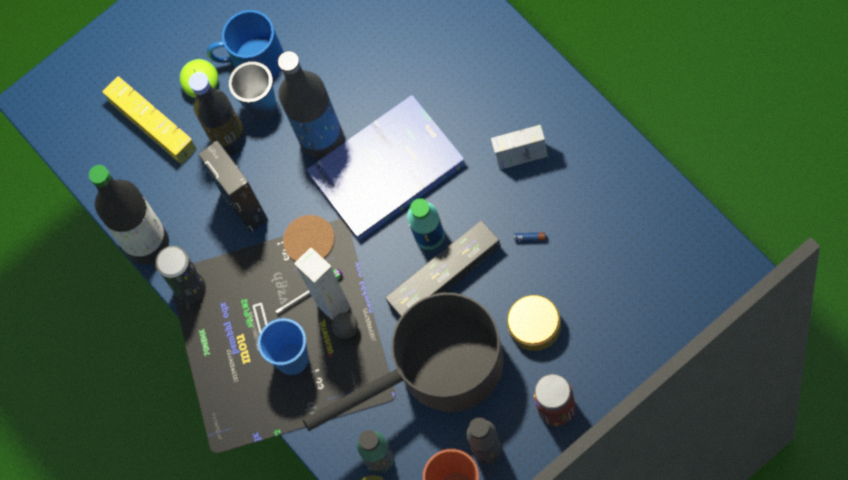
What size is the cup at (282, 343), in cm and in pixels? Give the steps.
Actual span ≈ 8.7 cm
Endpoints: (278, 319), (287, 373)
Span in the image = √((287 − 278)² + (373 − 319)²) = 55 px
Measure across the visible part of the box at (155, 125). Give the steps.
Actual span ≈ 19.0 cm
Endpoints: (109, 85), (190, 155)
Span in the image = √((190 − 109)² + (155 − 85)²) = 107 px
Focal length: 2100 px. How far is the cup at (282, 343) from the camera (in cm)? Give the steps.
Distance from the camera = focal length × actual span ÷ span in the image = 2100 × 8.7 ÷ 55 = 332.2 cm
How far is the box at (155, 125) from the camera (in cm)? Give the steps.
Distance from the camera = focal length × actual span ÷ span in the image = 2100 × 19.0 ÷ 107 = 372.9 cm
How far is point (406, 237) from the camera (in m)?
3.447
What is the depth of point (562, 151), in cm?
346.6
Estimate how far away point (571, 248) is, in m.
3.404
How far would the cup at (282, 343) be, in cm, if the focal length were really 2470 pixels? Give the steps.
Distance from the camera = focal length × actual span ÷ span in the image = 2470 × 8.7 ÷ 55 = 390.7 cm
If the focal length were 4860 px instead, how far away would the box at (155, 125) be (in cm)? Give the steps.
Distance from the camera = focal length × actual span ÷ span in the image = 4860 × 19.0 ÷ 107 = 863.0 cm
